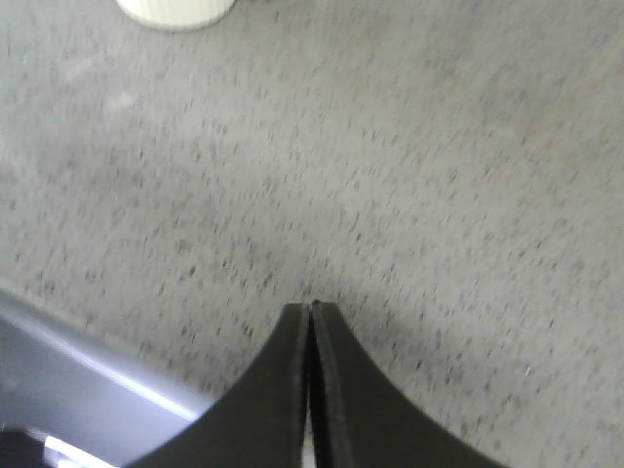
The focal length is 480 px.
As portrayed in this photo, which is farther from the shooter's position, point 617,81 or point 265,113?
point 617,81

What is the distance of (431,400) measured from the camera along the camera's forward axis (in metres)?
0.208

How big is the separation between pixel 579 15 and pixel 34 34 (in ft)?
1.156

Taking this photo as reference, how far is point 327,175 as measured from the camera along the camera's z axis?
256mm

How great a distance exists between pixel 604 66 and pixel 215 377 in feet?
1.007

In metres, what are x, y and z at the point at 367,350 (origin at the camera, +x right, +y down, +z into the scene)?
(0.026, 0.057, 0.215)

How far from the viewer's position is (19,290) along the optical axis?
8.42 inches

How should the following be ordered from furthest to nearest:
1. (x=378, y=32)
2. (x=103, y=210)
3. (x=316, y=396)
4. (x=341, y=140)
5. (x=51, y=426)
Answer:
(x=378, y=32), (x=341, y=140), (x=103, y=210), (x=51, y=426), (x=316, y=396)

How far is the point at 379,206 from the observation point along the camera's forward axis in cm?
25.0

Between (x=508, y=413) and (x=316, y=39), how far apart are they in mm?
231

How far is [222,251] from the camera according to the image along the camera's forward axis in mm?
230

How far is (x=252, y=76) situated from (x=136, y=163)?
0.279ft

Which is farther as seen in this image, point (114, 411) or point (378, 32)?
point (378, 32)

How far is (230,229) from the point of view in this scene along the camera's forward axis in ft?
0.773

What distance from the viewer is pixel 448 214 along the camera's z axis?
9.92 inches

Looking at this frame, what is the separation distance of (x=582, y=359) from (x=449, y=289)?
66 mm

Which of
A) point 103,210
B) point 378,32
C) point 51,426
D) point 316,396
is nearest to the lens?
point 316,396

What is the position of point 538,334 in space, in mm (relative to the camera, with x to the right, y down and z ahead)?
(108, 53, 227)

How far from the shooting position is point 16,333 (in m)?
0.220

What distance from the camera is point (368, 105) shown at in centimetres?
28.1

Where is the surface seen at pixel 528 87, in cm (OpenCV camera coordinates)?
(13.6, -8.4, 30.0)

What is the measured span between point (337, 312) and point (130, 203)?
6.43 inches

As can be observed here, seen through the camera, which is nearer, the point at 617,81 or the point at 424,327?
the point at 424,327
